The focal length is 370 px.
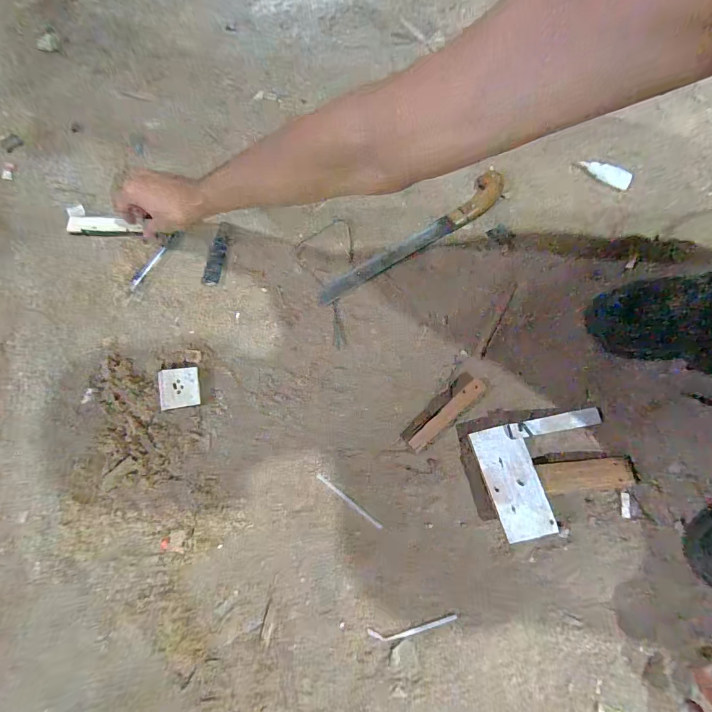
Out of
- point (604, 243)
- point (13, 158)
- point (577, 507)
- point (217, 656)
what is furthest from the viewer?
point (13, 158)

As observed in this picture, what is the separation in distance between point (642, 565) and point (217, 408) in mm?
546

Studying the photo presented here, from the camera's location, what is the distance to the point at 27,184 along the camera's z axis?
572 mm

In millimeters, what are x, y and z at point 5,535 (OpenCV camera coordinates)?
(-407, 208, 431)

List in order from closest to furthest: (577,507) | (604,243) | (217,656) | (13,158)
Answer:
(217,656) → (577,507) → (604,243) → (13,158)

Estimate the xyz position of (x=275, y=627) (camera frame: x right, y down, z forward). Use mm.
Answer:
(-90, 303, 414)

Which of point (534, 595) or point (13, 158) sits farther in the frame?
point (13, 158)

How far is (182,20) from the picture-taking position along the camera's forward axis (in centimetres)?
68.1

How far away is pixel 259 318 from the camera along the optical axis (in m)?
0.513

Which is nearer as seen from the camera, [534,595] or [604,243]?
[534,595]

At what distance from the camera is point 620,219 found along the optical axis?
0.570 meters

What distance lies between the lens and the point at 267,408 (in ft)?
1.564

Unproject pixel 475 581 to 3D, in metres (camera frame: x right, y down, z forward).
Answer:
(0.139, 0.262, 0.430)

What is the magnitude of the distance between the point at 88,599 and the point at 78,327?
0.335 meters

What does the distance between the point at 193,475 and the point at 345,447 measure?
188 mm

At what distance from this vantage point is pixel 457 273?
1.726 feet

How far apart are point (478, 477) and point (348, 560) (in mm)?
184

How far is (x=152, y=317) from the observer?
0.509 meters

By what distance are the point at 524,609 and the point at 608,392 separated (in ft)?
0.927

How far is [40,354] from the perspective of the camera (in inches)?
19.56

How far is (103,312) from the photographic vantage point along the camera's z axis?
511mm

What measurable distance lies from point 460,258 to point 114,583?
58.8 cm

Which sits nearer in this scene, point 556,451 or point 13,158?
point 556,451
